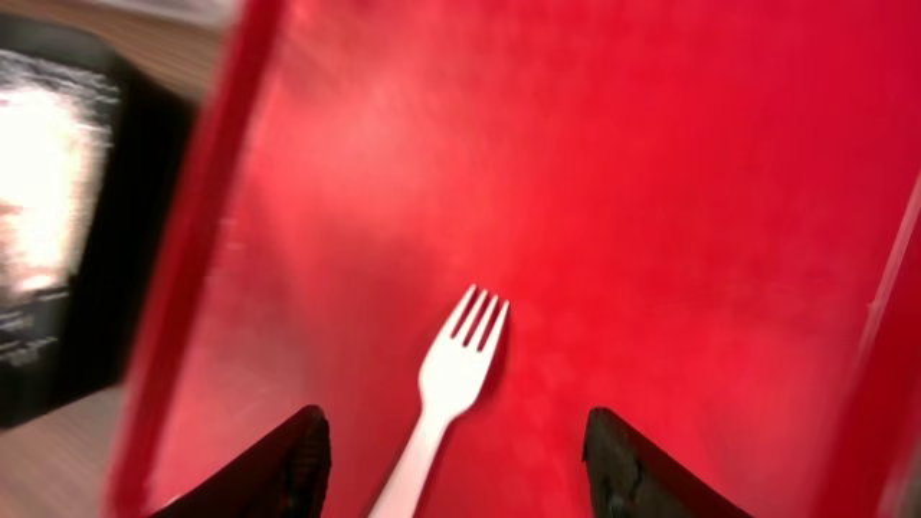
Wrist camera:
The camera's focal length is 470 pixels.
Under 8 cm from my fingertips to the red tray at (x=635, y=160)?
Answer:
no
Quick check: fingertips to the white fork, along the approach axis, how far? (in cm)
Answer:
8.6 cm
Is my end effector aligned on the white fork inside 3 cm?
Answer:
no
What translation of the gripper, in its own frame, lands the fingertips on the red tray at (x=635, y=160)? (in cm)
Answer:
right by 7.1 cm, up by 2.9 cm, forward by 11.4 cm
